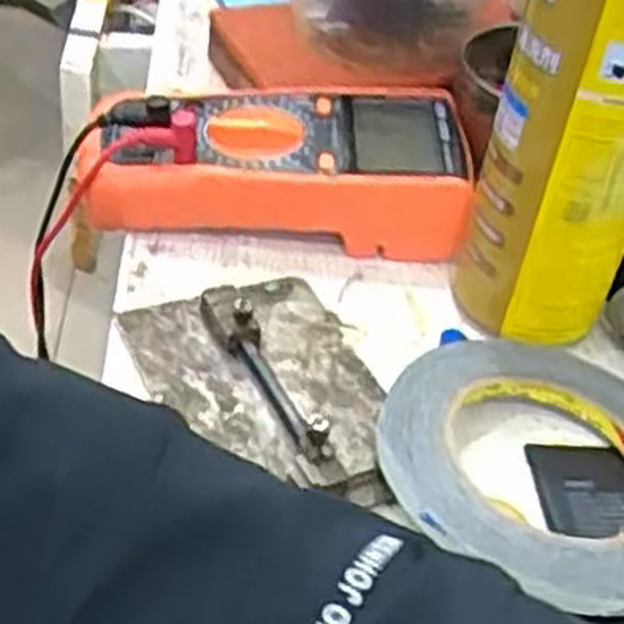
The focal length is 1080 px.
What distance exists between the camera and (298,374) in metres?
0.45

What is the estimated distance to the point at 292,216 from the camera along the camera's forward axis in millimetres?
501

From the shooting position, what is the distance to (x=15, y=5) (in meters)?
2.13

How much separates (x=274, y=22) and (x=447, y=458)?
1.064ft

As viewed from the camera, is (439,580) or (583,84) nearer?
(439,580)

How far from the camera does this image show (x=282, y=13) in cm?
62.3

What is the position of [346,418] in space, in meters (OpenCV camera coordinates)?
(0.013, 0.042, 0.430)

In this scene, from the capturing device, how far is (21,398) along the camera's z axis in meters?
0.29

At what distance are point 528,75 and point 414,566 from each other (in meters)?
0.21

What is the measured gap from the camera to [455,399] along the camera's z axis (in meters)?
0.40

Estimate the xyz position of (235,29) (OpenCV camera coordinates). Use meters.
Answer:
(-0.045, -0.163, 0.625)

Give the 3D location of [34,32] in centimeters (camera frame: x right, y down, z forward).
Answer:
(-53.4, -53.8, 205.5)

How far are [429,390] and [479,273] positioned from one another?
8.4 centimetres

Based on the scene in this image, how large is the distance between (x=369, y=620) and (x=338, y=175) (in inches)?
10.33

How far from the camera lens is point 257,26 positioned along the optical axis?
629 mm

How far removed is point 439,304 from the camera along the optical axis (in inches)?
19.83

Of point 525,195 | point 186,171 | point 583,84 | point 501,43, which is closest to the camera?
point 583,84

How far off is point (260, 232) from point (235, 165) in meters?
0.04

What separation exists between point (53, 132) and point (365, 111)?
1.54 m

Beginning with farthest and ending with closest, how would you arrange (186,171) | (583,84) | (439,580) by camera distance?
(186,171)
(583,84)
(439,580)

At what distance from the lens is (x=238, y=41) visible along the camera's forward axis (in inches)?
24.09

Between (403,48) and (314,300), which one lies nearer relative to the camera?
(314,300)

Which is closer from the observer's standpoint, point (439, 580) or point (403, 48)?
point (439, 580)
